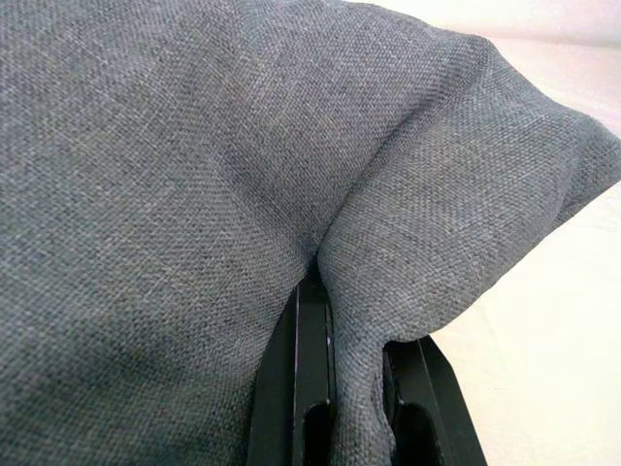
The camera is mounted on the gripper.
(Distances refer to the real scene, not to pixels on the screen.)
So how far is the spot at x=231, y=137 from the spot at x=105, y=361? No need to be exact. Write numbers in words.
five centimetres
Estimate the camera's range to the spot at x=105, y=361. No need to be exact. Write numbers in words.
six centimetres
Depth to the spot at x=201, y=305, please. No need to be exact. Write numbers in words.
seven centimetres
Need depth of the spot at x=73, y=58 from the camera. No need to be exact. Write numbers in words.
seven centimetres
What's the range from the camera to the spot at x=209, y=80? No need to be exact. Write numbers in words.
eight centimetres
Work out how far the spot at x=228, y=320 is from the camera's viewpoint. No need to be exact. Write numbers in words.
seven centimetres
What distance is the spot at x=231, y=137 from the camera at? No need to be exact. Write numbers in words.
eight centimetres
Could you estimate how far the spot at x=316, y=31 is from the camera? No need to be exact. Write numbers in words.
nine centimetres
